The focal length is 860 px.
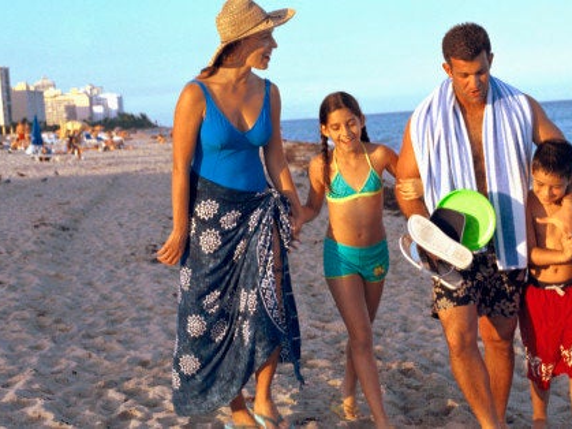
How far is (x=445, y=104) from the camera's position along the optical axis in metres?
3.49

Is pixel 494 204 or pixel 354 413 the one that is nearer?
pixel 494 204

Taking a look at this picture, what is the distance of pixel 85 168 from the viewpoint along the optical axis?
88.4ft

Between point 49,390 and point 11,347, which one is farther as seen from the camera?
point 11,347

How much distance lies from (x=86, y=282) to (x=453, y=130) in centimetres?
574

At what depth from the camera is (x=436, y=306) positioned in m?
3.51

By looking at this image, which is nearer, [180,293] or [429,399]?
[180,293]

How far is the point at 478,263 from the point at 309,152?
3766 cm

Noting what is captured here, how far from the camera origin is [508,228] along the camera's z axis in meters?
3.40

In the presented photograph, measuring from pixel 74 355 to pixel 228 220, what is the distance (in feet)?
8.27

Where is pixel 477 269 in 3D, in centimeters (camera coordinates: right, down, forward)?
(78, 23, 348)

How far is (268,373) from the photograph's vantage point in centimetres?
385

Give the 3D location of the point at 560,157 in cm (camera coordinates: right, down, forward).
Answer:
(105, -22, 323)

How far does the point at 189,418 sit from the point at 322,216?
31.7 feet

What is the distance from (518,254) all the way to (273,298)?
1.05m

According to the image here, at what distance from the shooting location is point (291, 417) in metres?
4.33

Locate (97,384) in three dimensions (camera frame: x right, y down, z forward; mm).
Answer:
(-1080, 977, 5015)

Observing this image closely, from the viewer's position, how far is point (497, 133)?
340 cm

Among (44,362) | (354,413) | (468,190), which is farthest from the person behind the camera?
(44,362)

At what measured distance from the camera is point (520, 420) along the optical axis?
14.0 ft

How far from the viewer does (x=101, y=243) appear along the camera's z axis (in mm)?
10930

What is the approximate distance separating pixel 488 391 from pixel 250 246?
3.82 ft

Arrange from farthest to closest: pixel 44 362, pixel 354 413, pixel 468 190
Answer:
pixel 44 362, pixel 354 413, pixel 468 190
